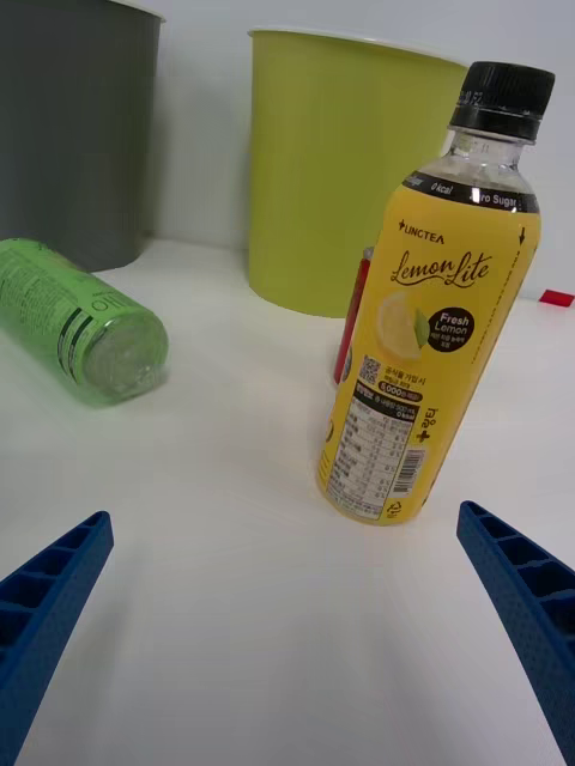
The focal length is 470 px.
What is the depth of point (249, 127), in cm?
53.4
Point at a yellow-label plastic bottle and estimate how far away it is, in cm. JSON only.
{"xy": [429, 323], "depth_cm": 18.5}
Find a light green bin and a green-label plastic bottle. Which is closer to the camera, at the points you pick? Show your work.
Light green bin: pixel (343, 169), depth ~ 39.3 cm
Green-label plastic bottle: pixel (80, 318), depth ~ 27.2 cm
Comparison: 27.2 < 39.3
Closer to the camera: green-label plastic bottle
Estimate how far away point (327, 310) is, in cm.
47.1
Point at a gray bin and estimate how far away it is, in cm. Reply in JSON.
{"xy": [73, 132], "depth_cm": 40.0}
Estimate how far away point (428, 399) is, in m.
0.202
